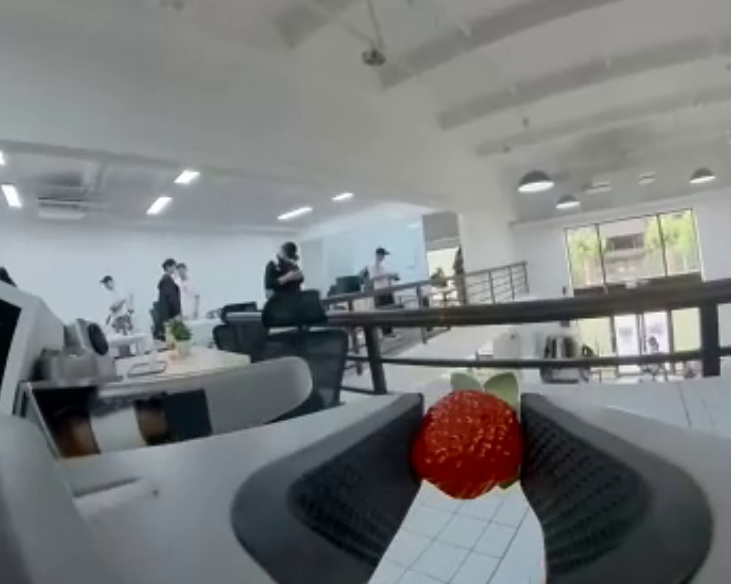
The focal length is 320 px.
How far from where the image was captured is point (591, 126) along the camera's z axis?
399.2cm

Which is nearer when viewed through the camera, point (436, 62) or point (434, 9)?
point (434, 9)

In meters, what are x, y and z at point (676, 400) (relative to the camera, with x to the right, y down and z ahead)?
(0.738, 0.321, 0.553)

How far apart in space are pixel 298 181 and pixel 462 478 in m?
3.409

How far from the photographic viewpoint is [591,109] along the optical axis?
3.773 metres

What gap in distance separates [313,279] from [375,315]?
15.833 ft

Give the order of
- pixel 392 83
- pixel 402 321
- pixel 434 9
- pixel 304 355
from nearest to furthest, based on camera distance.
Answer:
pixel 402 321 < pixel 304 355 < pixel 434 9 < pixel 392 83

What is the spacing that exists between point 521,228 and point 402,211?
2.640m

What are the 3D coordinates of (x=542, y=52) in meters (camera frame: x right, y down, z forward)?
(2.025, -2.975, 2.823)

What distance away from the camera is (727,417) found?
0.400 m

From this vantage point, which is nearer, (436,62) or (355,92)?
(436,62)

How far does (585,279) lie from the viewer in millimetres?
5427

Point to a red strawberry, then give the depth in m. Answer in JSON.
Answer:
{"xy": [468, 442], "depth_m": 0.089}

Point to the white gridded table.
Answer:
[455,563]

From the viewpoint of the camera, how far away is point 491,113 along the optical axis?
13.553 feet

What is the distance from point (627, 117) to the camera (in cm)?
349.5

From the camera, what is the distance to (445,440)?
0.093 m

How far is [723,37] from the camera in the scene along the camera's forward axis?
1493 millimetres

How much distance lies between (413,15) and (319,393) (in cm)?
339.9
